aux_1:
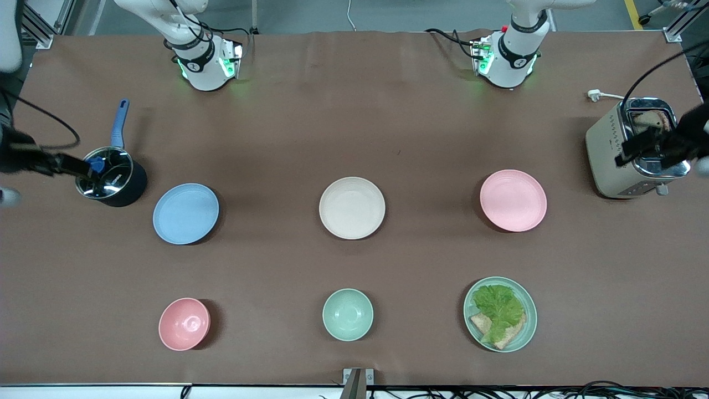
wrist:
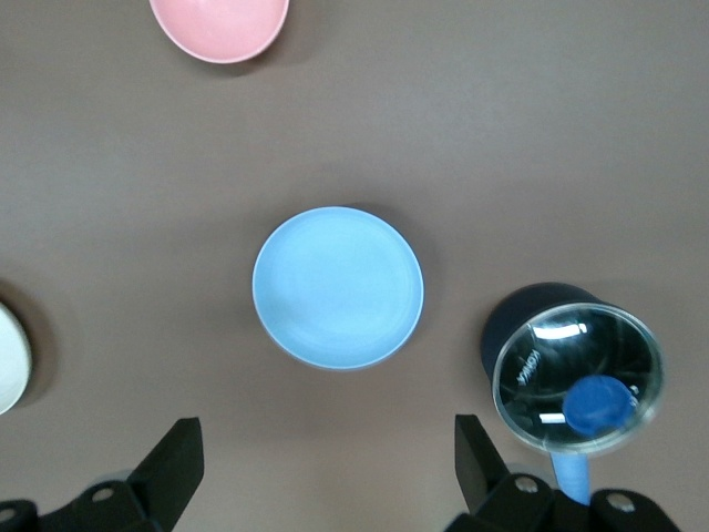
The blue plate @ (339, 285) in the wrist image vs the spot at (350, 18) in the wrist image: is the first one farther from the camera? Yep.
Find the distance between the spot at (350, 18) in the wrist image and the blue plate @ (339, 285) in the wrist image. 29.2 centimetres.
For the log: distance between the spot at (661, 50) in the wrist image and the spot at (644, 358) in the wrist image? 31.0 centimetres.
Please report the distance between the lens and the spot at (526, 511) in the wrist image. 9.4 centimetres.
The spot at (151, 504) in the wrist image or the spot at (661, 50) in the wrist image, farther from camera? The spot at (661, 50) in the wrist image.
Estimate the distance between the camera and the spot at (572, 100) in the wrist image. 44.7 centimetres.
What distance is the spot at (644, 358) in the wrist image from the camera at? 41.7 centimetres.
